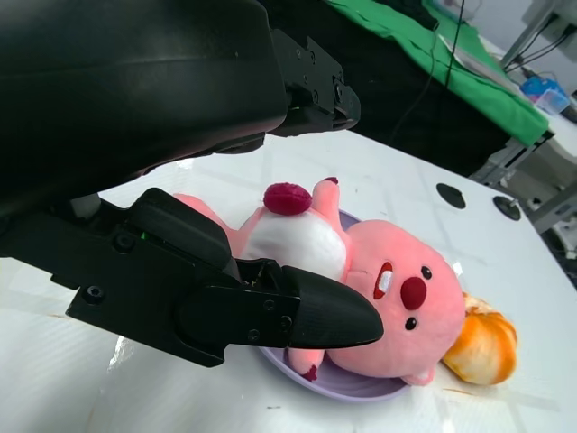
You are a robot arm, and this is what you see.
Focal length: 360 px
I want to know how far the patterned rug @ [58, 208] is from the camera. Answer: I can't find the patterned rug in this picture.
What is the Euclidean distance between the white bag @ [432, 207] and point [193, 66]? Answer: I don't see any white bag in this image.
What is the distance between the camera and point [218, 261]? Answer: 10.2 cm.
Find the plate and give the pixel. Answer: [361, 387]
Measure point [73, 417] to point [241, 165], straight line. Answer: 28.2 cm.
